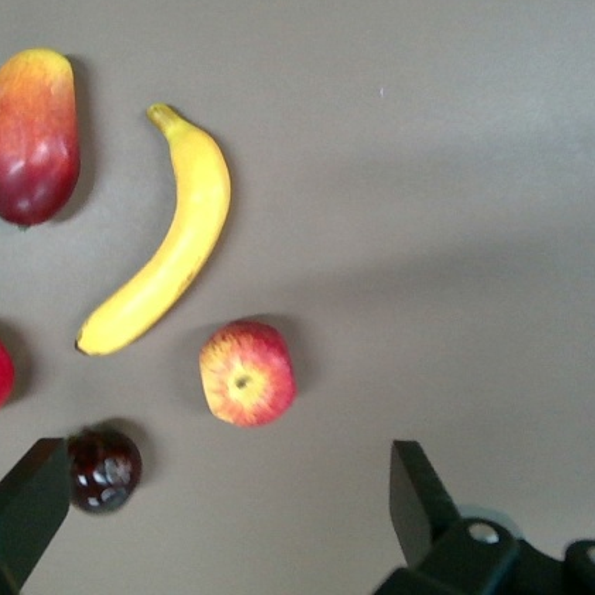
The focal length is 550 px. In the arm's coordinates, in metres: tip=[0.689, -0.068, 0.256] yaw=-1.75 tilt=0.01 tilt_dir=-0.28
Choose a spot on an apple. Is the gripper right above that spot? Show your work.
Apple: pixel (245, 361)
Where the gripper would land: (248, 326)
Offset right in the picture ≈ -0.003 m
Offset up in the picture ≈ -0.020 m
Picture right, in the arm's axes = (cos(yaw), sin(yaw)) = (cos(-1.75), sin(-1.75)) = (-0.178, -0.984)
Picture up, in the arm's axes = (-sin(yaw), cos(yaw)) = (0.984, -0.178)
Move = offset right × picture right + offset up × picture up = -0.003 × (-0.178, -0.984) + (-0.020) × (0.984, -0.178) = (-0.019, 0.007) m
Goal = tip + move = (0.689, -0.068) + (-0.019, 0.007) = (0.670, -0.061) m
Length of the move = √((-0.019)² + 0.007²) = 0.02025 m
Lined up (within 0.02 m)? 0.02025 ≥ 0.02, so no
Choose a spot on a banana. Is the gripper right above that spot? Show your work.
Banana: pixel (147, 297)
Where the gripper would land: (248, 326)
Offset right in the picture ≈ -0.070 m
Offset up in the picture ≈ 0.022 m
Picture right, in the arm's axes = (cos(yaw), sin(yaw)) = (cos(-1.75), sin(-1.75)) = (-0.178, -0.984)
Picture up, in the arm's axes = (-sin(yaw), cos(yaw)) = (0.984, -0.178)
Move = offset right × picture right + offset up × picture up = -0.070 × (-0.178, -0.984) + 0.022 × (0.984, -0.178) = (0.034, 0.065) m
Goal = tip + move = (0.689, -0.068) + (0.034, 0.065) = (0.723, -0.003) m
Length of the move = √(0.034² + 0.065²) = 0.073 m
Lined up (within 0.02 m)? 0.073 ≥ 0.02, so no
